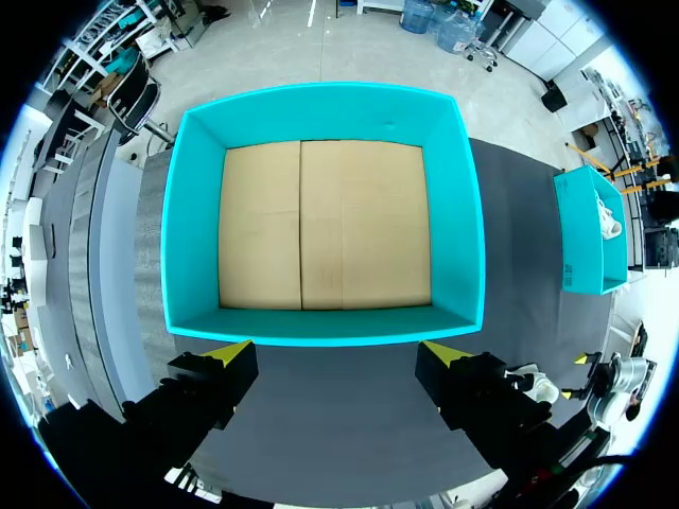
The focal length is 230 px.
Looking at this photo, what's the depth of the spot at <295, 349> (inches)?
13.6 in.
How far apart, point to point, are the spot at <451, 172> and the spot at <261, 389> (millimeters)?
468 mm.
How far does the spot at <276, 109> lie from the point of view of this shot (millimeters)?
250 mm.
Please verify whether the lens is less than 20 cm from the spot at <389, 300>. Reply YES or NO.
NO.
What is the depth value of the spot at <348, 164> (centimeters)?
34.4 cm.
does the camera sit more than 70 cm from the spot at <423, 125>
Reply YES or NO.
NO.
